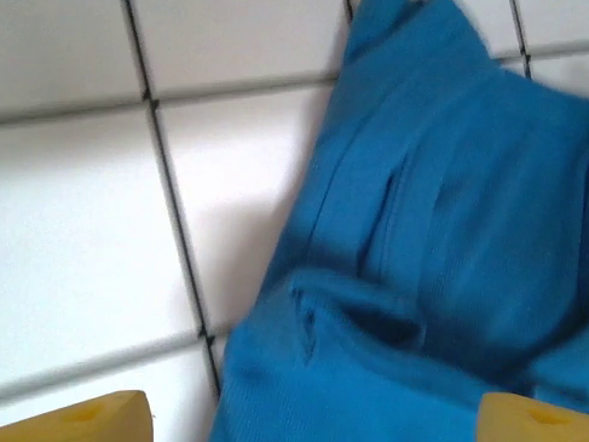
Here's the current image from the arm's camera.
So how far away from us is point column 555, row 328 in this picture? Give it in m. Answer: Along the camera's viewing axis, point column 555, row 328 is 0.243 metres out.
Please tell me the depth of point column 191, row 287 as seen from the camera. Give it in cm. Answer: Along the camera's viewing axis, point column 191, row 287 is 19.8 centimetres out.
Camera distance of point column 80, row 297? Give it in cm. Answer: Point column 80, row 297 sits 18.5 centimetres from the camera.
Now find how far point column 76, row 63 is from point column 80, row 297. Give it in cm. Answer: The Euclidean distance from point column 80, row 297 to point column 76, row 63 measures 9.2 centimetres.
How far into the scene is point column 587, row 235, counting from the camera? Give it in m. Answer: From where the picture was taken, point column 587, row 235 is about 0.251 metres away.
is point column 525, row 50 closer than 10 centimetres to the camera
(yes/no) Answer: No
